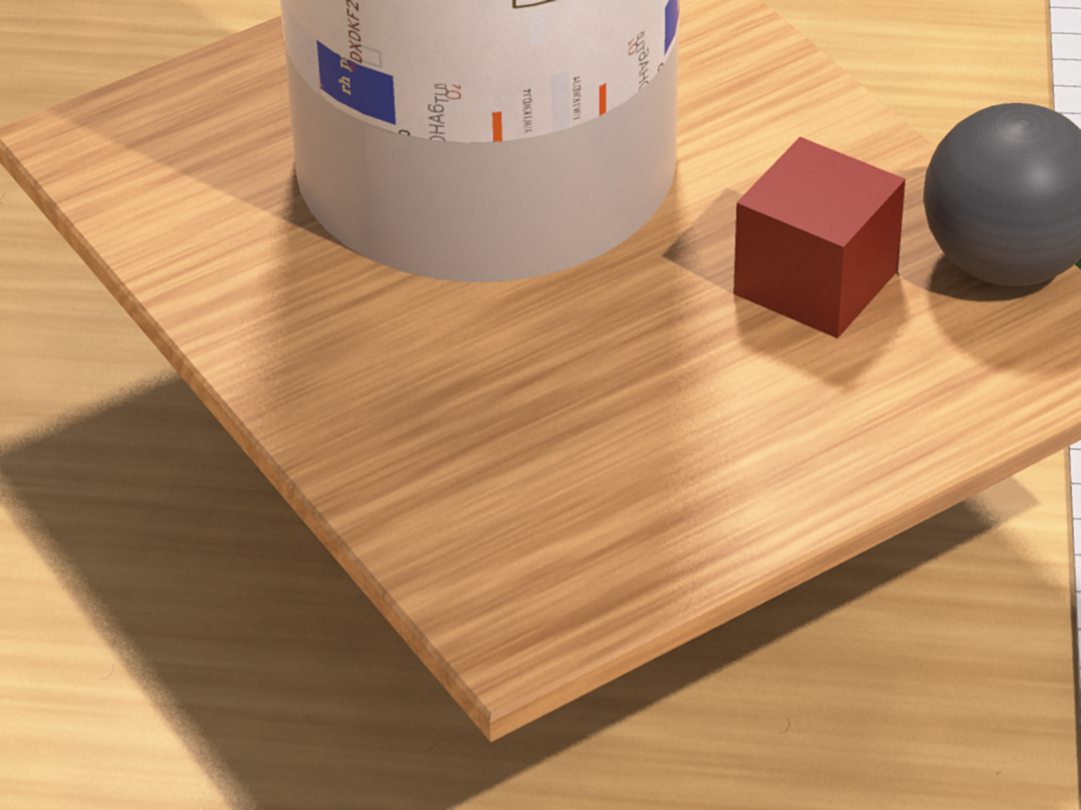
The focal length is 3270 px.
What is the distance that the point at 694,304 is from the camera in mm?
717

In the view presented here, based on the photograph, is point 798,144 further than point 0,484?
No

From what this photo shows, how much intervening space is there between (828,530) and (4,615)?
7.91 inches

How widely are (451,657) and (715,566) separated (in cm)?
5.8

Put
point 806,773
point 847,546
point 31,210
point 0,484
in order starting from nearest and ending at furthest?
point 847,546 < point 806,773 < point 0,484 < point 31,210

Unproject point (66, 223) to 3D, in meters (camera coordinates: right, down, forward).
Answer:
(-0.108, -0.041, 0.741)

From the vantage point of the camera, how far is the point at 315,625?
74.6 centimetres

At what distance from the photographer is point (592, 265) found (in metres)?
0.727

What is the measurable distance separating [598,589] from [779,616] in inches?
3.93

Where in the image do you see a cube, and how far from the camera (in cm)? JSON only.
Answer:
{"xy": [818, 237], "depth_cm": 69.2}

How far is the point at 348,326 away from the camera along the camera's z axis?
28.09 inches

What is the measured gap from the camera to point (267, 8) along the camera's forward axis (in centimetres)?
91.3

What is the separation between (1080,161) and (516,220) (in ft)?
0.399

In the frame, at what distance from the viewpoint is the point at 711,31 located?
0.787 meters

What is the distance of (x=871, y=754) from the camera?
0.716 m

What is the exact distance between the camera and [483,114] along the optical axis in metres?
0.690

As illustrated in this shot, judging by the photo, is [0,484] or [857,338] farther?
[0,484]

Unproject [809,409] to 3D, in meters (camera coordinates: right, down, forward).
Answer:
(0.057, 0.001, 0.693)
